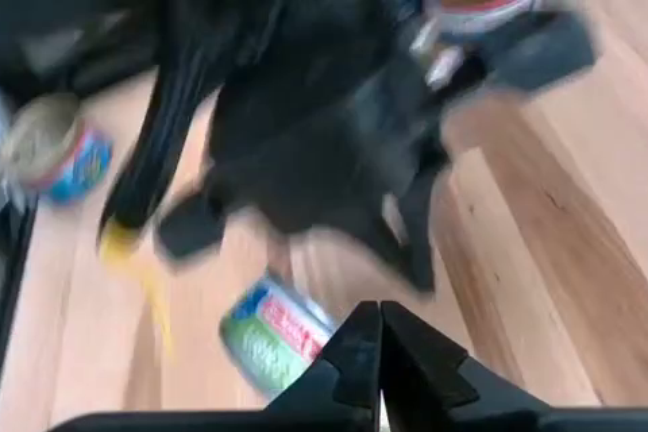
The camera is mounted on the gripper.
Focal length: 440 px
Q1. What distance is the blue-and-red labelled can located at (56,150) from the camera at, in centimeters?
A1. 35 cm.

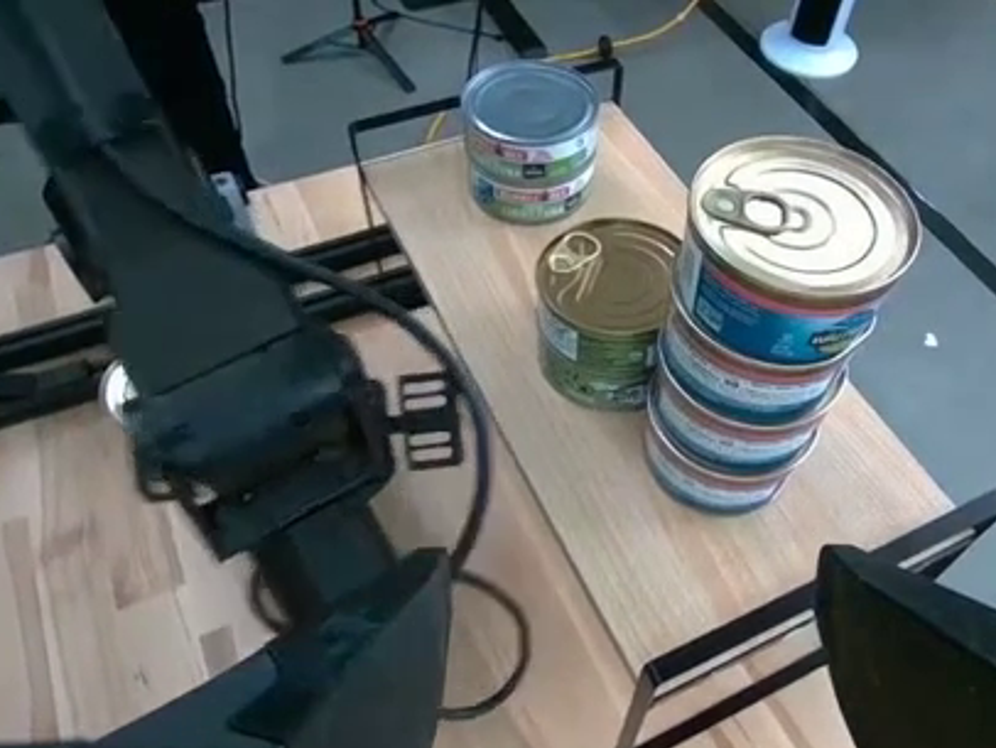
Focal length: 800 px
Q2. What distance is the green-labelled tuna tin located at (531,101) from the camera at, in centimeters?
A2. 49 cm.

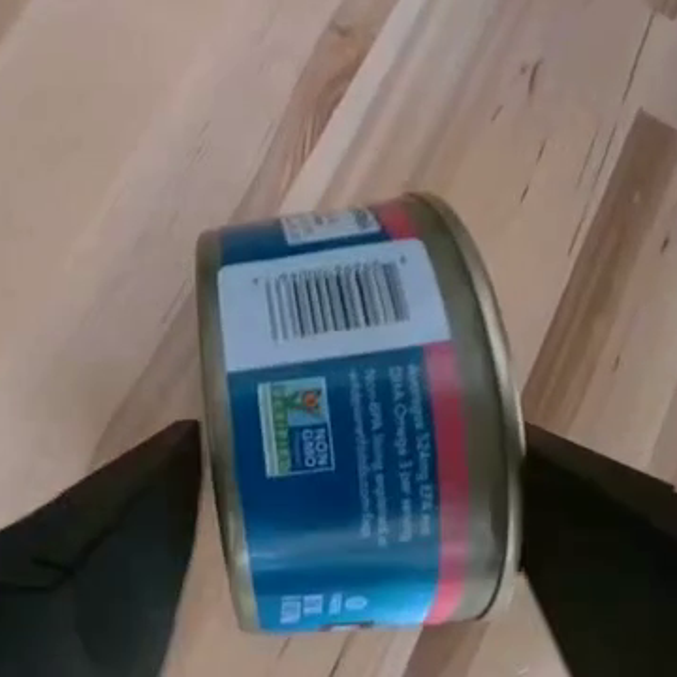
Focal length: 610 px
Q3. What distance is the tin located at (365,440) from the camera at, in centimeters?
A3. 9 cm.

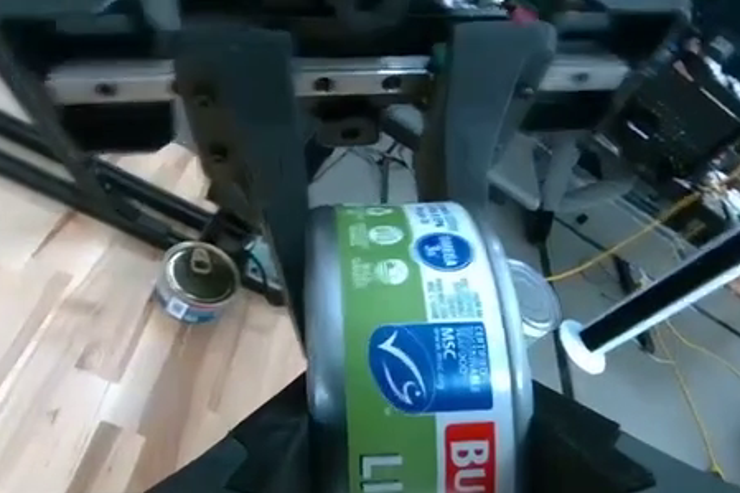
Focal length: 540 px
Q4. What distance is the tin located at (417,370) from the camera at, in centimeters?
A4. 8 cm.

